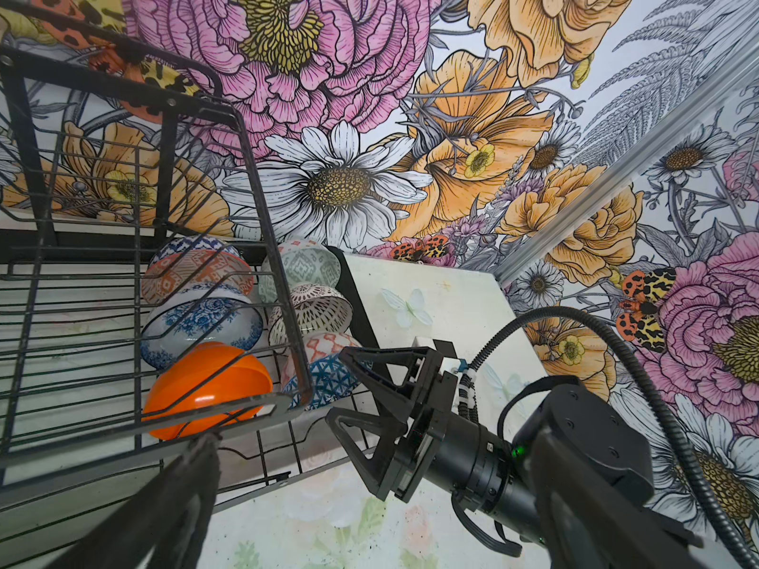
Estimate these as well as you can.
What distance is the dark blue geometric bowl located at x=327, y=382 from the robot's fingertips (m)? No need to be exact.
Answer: 0.33 m
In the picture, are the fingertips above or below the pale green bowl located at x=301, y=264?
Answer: below
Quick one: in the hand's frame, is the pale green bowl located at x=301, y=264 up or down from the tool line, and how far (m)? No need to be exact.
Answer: down 0.10 m
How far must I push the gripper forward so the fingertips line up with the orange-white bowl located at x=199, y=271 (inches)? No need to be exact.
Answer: 9 in
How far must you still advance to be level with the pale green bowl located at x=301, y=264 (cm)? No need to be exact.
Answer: 33 cm
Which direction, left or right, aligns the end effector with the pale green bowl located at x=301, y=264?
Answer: left
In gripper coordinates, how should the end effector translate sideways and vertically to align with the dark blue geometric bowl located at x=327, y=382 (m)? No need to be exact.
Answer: left 0.06 m / down 0.21 m
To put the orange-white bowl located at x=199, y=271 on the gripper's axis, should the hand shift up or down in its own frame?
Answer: down
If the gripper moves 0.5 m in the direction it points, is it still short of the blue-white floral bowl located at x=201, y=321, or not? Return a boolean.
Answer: false
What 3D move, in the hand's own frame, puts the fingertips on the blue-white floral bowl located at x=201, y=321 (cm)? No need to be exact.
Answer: left 20 cm / down 12 cm / forward 25 cm
